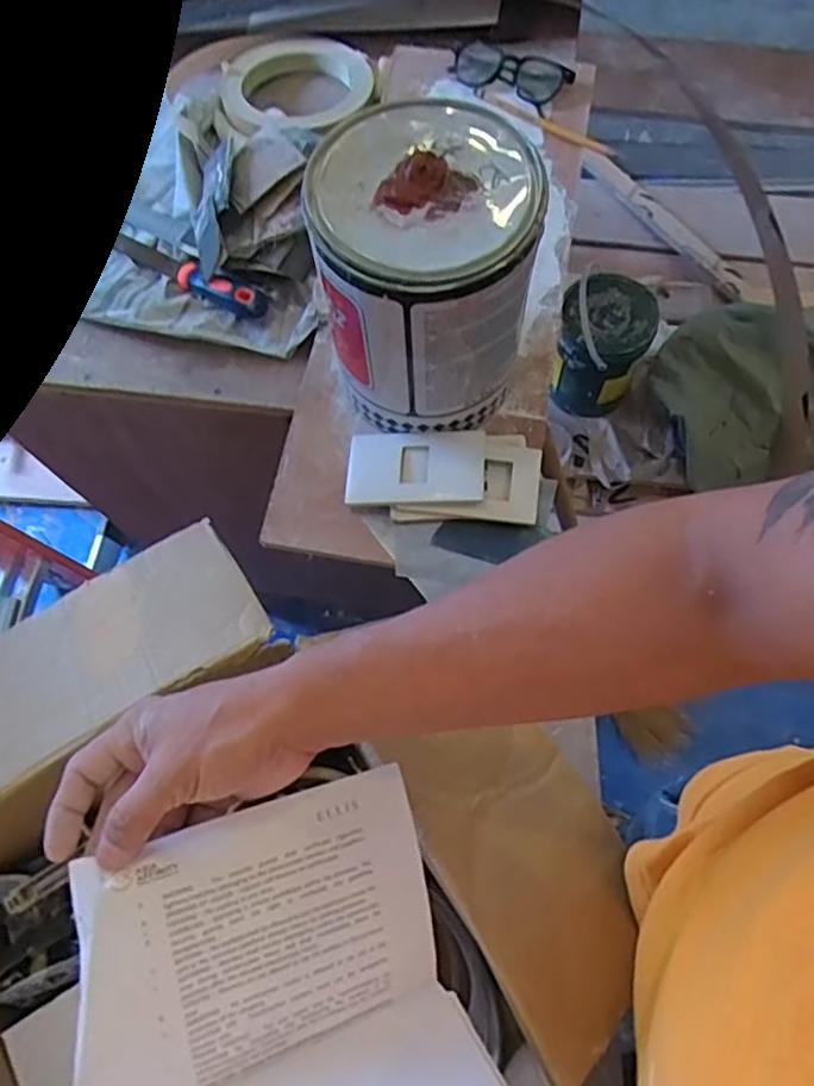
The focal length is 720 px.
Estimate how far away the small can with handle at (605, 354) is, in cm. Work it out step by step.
Opposite edges: (603, 271), (603, 417)
Real size ≈ 26.1 cm
Size in pixels = 417 − 271 = 146 px
Distance from the camera = focal length × real size ÷ size in pixels = 720 × 26.1 ÷ 146 = 128.7 cm
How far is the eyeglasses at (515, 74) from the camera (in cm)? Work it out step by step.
Opposite edges: (456, 48), (572, 83)
Real size ≈ 13.0 cm
Size in pixels = √((572 − 456)² + (83 − 48)²) = 121 px
Distance from the camera = focal length × real size ÷ size in pixels = 720 × 13.0 ÷ 121 = 77.4 cm
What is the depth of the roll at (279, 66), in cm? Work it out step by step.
Opposite edges: (221, 88), (375, 82)
Real size ≈ 17.2 cm
Size in pixels = √((375 − 221)² + (88 − 82)²) = 154 px
Distance from the camera = focal length × real size ÷ size in pixels = 720 × 17.2 ÷ 154 = 80.4 cm
